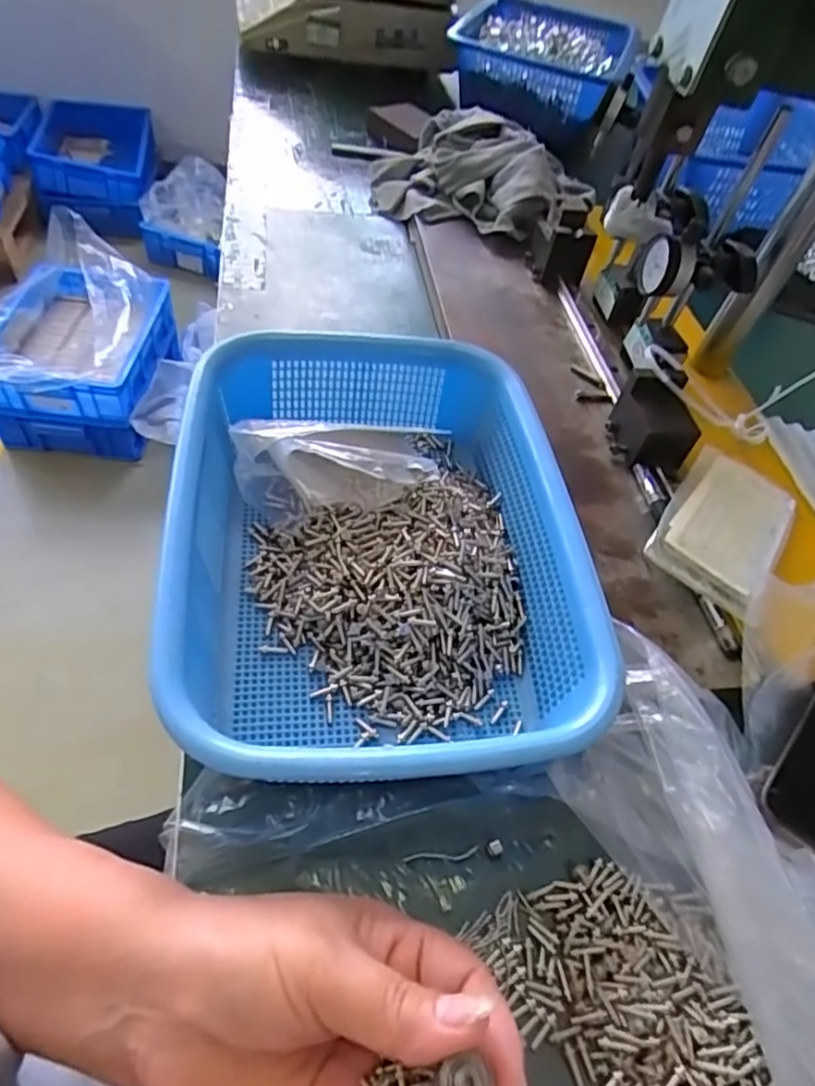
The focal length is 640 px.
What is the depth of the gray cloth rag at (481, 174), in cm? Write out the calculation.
Edge pixels: (374, 164), (594, 200)
Real size ≈ 23.7 cm
Size in the image = √((594 - 374)² + (200 - 164)²) = 223 px
Depth = focal length · real size / size in the image = 640 · 23.7 / 223 = 68.0 cm
